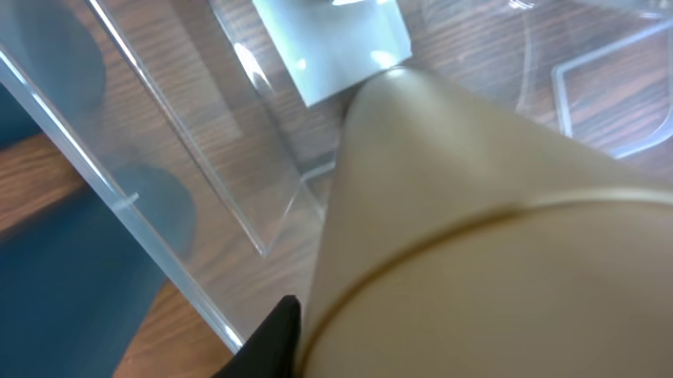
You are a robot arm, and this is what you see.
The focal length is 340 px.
Seen from the camera, pixel (637, 126) lies at a depth of twenty-two centimetres.
Pixel (272, 144) sits twenty-three centimetres from the camera.
The 3D distance between pixel (260, 338) and pixel (126, 87) comes to twenty centimetres.
